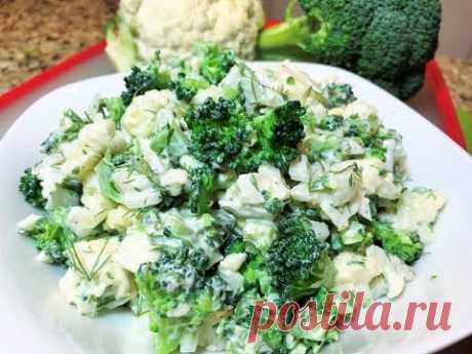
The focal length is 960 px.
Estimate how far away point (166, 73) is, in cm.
54.9
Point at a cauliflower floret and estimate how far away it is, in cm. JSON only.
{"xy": [370, 271], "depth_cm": 48.0}
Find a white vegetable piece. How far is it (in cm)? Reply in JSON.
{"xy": [96, 278], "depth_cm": 46.5}
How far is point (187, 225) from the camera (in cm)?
46.5
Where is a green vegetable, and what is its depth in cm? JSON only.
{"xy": [299, 259], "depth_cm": 44.9}
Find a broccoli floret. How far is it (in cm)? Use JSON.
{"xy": [245, 134], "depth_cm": 48.0}
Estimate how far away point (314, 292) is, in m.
0.472
